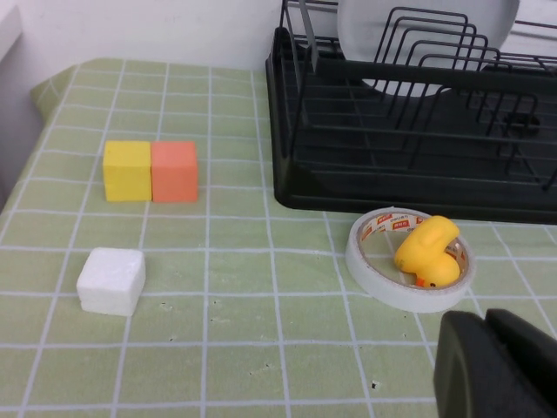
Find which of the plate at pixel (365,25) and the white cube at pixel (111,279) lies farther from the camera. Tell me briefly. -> Probably the plate.
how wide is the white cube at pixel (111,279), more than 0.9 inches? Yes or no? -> Yes.
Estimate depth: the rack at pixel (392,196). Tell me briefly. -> About 18.3 inches.
